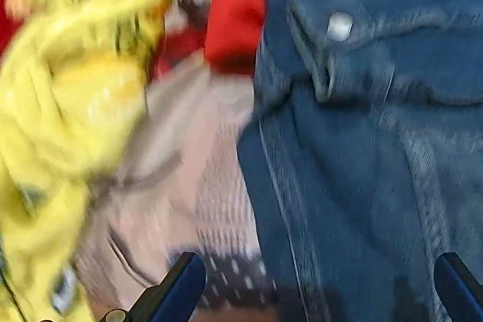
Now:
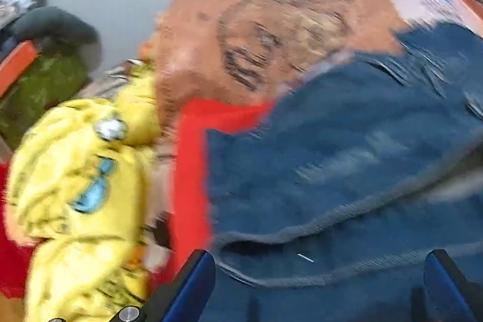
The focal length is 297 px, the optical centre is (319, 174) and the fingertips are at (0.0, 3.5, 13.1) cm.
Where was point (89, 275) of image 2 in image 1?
[105, 7]
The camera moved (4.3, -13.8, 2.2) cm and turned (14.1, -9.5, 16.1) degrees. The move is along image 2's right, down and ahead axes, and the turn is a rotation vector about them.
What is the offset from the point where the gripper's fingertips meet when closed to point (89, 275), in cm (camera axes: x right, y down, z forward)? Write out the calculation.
Match in image 1: (105, 7)
Lens distortion: too large to triangulate
Estimated depth ≈ 21.1 cm
Right of the camera ≈ -22.4 cm
Down from the camera ≈ 9.8 cm
Offset = (right, down, depth) − fingertips = (-22.4, 9.8, 21.1) − (0.0, 3.5, 13.1) = (-22.4, 6.3, 8.0) cm
Would closing now pinch that exact spot? no
